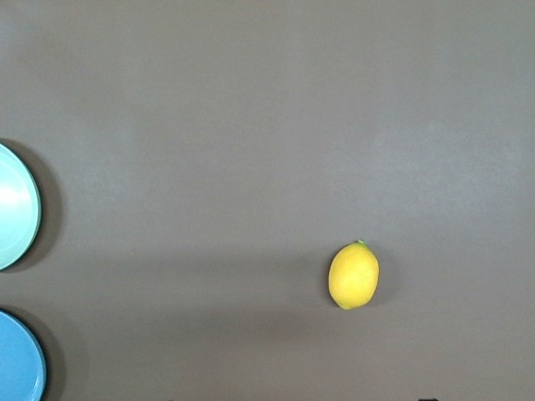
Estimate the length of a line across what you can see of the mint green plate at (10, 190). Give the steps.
Physical size ≈ 16.3 cm
Opposite edges: (11, 152), (11, 264)
Apparent size = 264 − 152 = 112 px
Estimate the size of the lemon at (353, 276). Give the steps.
Physical size ≈ 7.4 cm
Opposite edges: (330, 292), (377, 260)
Apparent size = √((377 − 330)² + (292 − 260)²) = 57 px
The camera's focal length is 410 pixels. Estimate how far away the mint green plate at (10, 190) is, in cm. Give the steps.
Distance = focal length × physical size ÷ apparent size = 410 × 16.3 ÷ 112 = 59.7 cm
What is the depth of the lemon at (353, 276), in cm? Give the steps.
Distance = focal length × physical size ÷ apparent size = 410 × 7.4 ÷ 57 = 53.2 cm
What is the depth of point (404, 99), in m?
0.55
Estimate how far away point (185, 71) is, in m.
0.56
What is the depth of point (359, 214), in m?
0.56
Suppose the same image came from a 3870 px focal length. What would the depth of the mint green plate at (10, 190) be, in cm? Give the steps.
Distance = focal length × physical size ÷ apparent size = 3870 × 16.3 ÷ 112 = 563.2 cm
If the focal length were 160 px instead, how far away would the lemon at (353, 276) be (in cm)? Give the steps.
Distance = focal length × physical size ÷ apparent size = 160 × 7.4 ÷ 57 = 20.8 cm
